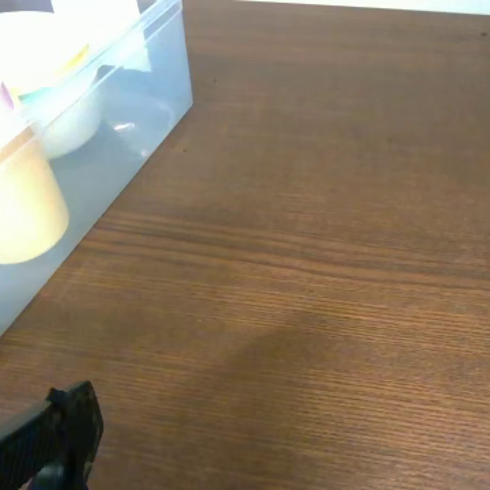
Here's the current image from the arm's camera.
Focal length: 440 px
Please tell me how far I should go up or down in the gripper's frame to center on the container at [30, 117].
Go 0.037 m up.

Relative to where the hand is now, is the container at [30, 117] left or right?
The answer is left.

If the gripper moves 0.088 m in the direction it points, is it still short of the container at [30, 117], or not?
Yep.

